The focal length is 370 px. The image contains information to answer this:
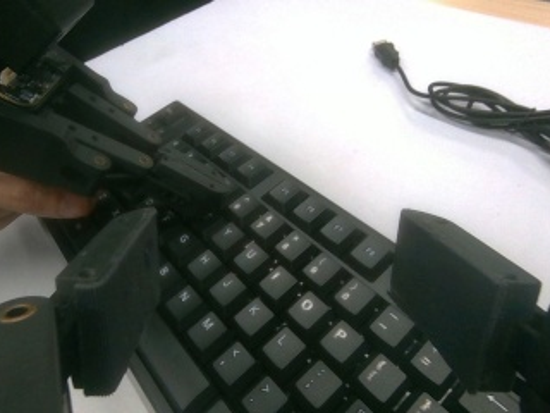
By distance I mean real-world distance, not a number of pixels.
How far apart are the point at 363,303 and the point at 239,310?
54 millimetres

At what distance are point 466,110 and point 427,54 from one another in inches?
3.81

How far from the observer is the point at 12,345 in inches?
2.07

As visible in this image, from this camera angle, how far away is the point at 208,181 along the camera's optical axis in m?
0.195

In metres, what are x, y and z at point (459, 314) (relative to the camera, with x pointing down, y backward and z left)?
(0.022, -0.079, -0.037)

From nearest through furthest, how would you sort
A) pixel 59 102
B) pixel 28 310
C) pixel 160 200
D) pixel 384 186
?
pixel 28 310 → pixel 59 102 → pixel 160 200 → pixel 384 186

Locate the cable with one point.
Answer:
(514,110)

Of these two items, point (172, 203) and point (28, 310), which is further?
point (172, 203)

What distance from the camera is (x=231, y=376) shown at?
5.83 inches

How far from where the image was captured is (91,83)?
0.596 ft

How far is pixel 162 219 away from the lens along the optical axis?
20.5 centimetres

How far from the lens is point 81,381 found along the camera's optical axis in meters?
0.065

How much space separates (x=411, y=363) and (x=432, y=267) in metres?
0.076

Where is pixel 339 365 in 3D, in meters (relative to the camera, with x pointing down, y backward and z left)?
(0.062, -0.148, -0.025)

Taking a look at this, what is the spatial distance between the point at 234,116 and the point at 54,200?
0.544 feet

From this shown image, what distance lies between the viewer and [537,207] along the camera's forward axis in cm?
21.5

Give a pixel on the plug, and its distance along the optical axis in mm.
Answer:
(387, 54), 319 mm

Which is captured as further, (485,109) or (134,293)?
(485,109)

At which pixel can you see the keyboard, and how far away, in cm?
(282,258), 18.2 cm

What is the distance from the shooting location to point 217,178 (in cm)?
20.2
